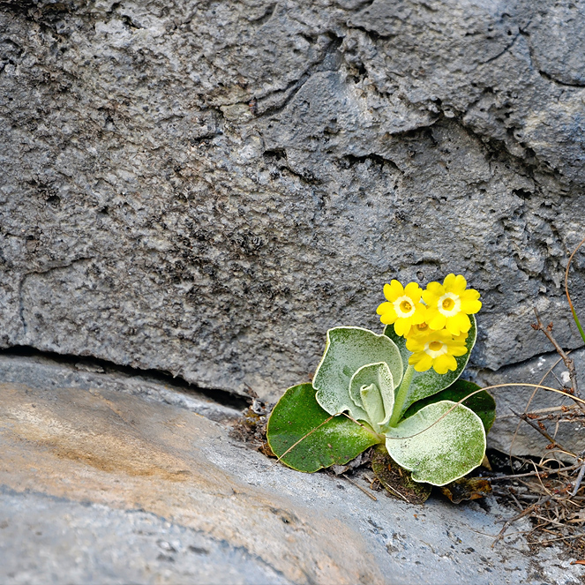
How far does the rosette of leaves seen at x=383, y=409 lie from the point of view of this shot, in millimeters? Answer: ~325 millimeters.
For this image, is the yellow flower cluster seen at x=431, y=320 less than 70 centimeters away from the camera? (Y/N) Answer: Y.
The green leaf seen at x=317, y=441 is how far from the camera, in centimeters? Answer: ~31.7 centimeters.
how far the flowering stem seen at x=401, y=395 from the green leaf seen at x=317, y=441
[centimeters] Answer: ~3.5 centimeters.
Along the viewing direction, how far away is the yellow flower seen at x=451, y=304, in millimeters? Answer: ~299 millimeters.
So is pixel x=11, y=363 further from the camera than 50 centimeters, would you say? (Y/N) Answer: N.
